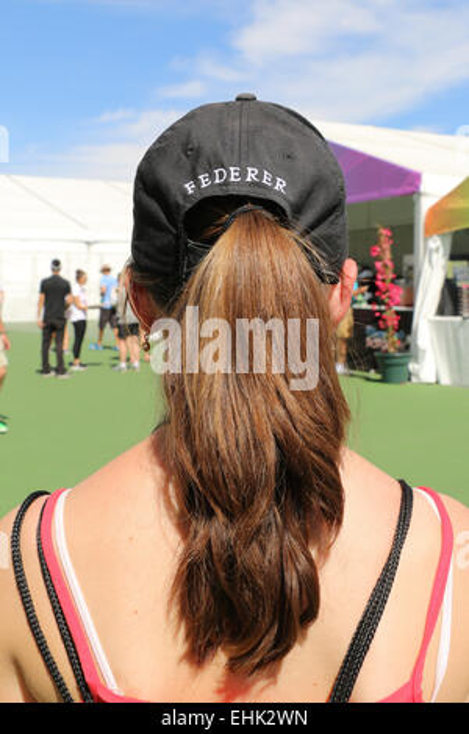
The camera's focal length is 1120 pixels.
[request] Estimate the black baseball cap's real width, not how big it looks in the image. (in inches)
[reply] 6.9 in
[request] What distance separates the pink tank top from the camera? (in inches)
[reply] 35.9 in
